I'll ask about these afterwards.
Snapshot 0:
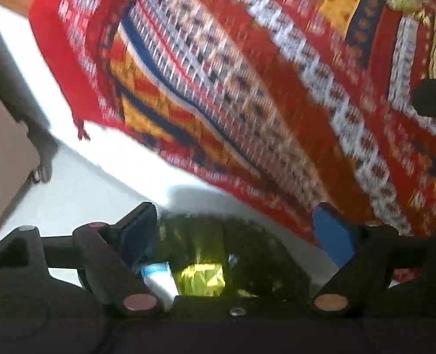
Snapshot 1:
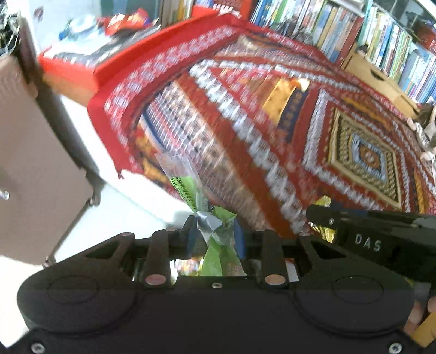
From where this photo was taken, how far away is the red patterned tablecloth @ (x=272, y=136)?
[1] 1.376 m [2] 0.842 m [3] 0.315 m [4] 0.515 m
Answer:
[3]
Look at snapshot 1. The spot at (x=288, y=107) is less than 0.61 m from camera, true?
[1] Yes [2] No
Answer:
[1]
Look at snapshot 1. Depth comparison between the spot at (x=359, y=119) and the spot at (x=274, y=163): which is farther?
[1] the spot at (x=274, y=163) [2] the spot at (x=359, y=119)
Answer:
[2]
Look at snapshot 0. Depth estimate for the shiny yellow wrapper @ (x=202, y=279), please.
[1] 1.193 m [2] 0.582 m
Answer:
[2]
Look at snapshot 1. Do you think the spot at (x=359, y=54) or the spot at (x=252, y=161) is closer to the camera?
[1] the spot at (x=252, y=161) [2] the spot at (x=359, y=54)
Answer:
[1]
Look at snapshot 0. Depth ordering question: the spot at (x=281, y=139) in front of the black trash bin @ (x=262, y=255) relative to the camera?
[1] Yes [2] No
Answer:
[1]
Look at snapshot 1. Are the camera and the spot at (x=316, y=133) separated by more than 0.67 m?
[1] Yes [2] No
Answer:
[2]
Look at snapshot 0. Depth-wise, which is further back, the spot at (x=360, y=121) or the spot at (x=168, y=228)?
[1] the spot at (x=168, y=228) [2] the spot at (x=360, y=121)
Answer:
[1]
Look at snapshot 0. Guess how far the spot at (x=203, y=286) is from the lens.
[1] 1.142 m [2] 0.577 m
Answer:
[2]
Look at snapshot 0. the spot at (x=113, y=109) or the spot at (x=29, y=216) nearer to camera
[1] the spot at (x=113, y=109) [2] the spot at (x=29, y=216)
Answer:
[1]
